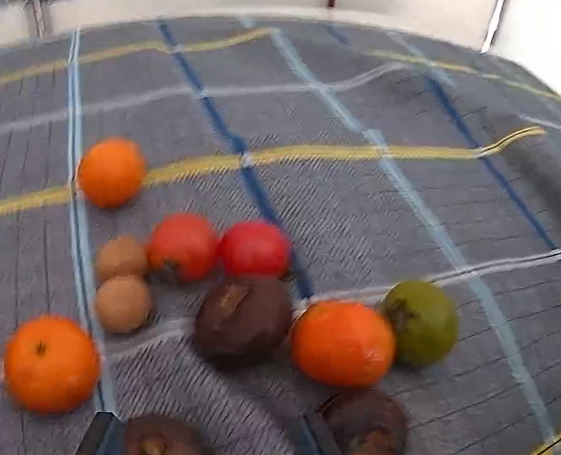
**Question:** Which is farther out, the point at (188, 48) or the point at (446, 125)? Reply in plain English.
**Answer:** The point at (188, 48), it's more distant.

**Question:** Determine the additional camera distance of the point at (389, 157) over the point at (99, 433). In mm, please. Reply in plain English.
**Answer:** That's about 213 mm.

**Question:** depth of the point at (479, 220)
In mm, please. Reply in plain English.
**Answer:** The camera is 267 mm from the point at (479, 220).

